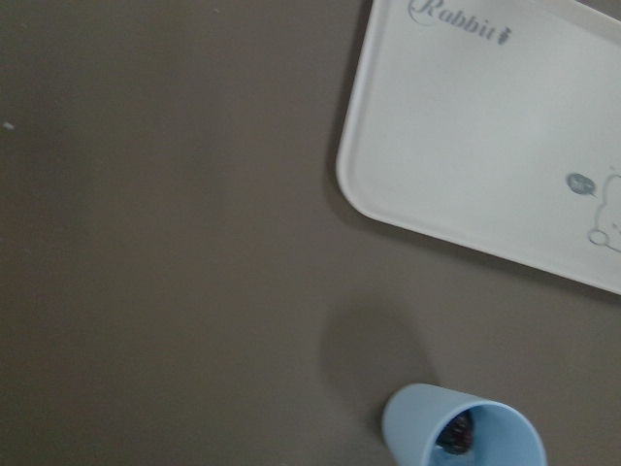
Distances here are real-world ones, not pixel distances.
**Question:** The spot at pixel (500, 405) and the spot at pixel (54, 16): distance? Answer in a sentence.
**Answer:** The real-world distance between the spot at pixel (500, 405) and the spot at pixel (54, 16) is approximately 0.364 m.

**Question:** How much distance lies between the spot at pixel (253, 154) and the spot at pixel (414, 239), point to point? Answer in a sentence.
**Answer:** The 3D distance between the spot at pixel (253, 154) and the spot at pixel (414, 239) comes to 0.132 m.

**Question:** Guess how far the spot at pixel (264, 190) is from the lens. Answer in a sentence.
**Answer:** The depth of the spot at pixel (264, 190) is 0.312 m.

